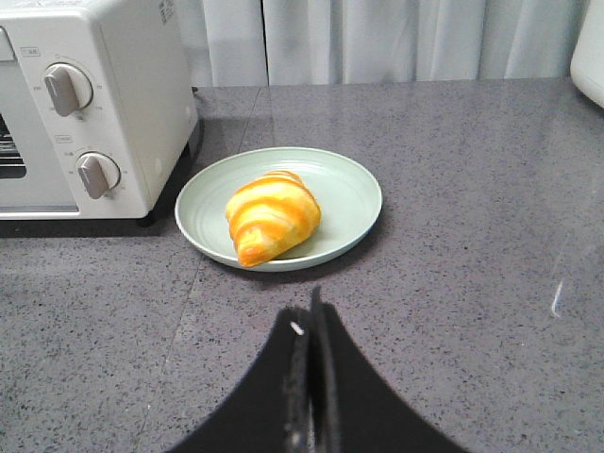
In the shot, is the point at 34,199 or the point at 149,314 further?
the point at 34,199

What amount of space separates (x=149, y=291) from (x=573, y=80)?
0.624 m

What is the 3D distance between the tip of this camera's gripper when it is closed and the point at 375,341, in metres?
0.233

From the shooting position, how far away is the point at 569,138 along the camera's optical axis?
56.8 centimetres

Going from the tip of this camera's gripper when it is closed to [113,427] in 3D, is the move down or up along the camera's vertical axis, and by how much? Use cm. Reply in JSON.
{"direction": "down", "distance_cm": 10.0}

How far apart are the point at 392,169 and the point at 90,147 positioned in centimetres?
31.2

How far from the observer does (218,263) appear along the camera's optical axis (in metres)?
0.412

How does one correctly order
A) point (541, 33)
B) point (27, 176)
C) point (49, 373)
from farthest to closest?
point (541, 33) > point (27, 176) > point (49, 373)

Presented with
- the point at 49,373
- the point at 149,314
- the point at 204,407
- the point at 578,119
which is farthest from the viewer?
the point at 578,119

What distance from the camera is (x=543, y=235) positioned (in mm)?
422

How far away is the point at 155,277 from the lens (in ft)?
1.315

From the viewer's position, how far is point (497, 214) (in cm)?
45.0

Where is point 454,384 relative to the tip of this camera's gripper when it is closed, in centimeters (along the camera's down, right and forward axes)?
(7.8, 9.8, 18.9)

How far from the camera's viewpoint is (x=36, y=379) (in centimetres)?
32.3

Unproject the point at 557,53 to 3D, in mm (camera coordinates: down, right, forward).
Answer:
(-247, 392, 713)

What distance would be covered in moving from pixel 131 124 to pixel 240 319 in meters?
0.184

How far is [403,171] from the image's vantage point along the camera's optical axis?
1.722 feet

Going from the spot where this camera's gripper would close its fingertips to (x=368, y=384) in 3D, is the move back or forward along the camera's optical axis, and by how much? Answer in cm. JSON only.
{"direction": "back", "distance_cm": 3.8}

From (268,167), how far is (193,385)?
266 millimetres

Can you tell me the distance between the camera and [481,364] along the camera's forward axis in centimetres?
31.6

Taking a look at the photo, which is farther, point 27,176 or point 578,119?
point 578,119

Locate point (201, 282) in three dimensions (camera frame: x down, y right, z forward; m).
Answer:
(0.057, -0.083, 0.394)

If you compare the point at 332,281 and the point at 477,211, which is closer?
the point at 332,281

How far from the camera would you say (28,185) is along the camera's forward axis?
415 millimetres

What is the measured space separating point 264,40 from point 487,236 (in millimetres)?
469

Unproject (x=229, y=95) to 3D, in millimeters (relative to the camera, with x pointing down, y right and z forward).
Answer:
(-189, -109, 732)

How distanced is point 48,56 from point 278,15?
16.85 inches
